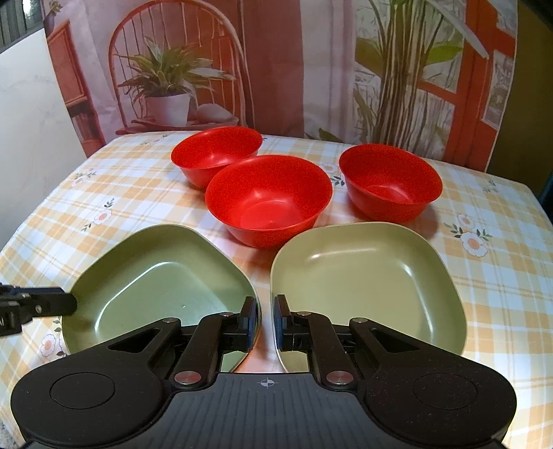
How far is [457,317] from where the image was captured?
0.15 m

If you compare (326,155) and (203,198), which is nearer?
(203,198)

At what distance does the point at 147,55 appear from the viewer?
0.45 metres

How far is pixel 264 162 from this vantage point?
0.927 ft

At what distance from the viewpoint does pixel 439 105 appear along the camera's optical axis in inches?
13.25

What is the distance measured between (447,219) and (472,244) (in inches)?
1.86

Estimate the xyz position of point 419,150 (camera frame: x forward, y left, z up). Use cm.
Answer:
(41.6, -30.0, 17.9)

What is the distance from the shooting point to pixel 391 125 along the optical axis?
1.366 ft

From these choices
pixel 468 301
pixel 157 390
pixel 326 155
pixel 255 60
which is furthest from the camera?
pixel 255 60

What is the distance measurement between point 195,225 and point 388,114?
1.302 ft

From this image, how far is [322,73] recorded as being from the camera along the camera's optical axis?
1.300 feet

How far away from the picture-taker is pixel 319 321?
90 millimetres

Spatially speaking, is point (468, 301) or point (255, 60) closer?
point (468, 301)

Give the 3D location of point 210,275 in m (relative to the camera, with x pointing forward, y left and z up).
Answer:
(0.199, 0.043, -0.026)

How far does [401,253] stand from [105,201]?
40.6 cm

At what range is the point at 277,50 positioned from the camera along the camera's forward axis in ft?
1.27

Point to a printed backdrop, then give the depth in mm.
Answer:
[277, 69], 421 mm

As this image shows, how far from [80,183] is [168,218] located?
0.899ft
